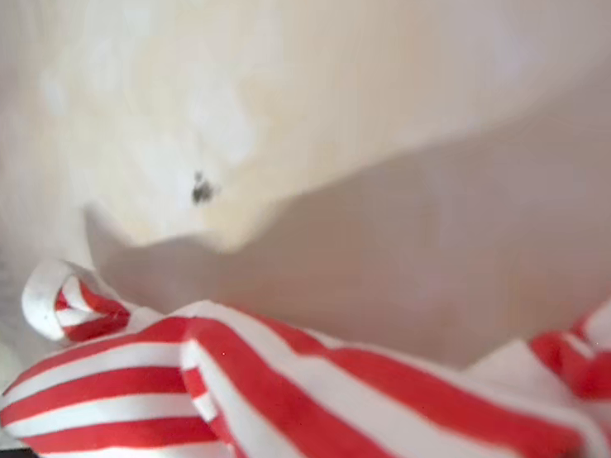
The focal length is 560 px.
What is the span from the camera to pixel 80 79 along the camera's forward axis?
155 mm

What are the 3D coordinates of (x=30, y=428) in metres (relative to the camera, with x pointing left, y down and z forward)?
(0.061, 0.042, 0.135)

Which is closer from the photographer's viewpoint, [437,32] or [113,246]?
[437,32]

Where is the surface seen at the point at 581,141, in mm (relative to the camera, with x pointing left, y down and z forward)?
(-32, -10, 61)

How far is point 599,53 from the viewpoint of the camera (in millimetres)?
58

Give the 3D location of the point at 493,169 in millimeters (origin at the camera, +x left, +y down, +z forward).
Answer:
(-25, -7, 70)

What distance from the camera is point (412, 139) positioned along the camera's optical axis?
3.11 inches

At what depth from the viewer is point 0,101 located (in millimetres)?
205

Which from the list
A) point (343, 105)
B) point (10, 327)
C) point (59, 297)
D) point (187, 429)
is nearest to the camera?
point (343, 105)

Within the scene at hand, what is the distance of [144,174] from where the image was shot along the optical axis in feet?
0.462

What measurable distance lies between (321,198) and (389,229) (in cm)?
1.5

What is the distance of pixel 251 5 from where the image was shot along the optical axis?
0.098m

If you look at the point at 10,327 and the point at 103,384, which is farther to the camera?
the point at 10,327

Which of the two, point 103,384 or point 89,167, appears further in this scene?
point 89,167

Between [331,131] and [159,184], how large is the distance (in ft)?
0.195

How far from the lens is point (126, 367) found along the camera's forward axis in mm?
120

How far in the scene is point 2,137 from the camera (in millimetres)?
213

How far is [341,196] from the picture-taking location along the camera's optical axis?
9.2 cm

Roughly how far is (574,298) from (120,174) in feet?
0.389

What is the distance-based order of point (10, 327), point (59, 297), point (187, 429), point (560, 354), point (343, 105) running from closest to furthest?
point (560, 354) < point (343, 105) < point (187, 429) < point (59, 297) < point (10, 327)

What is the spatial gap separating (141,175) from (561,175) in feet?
0.345

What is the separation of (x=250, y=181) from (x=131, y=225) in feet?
0.180

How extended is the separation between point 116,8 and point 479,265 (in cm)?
10.2
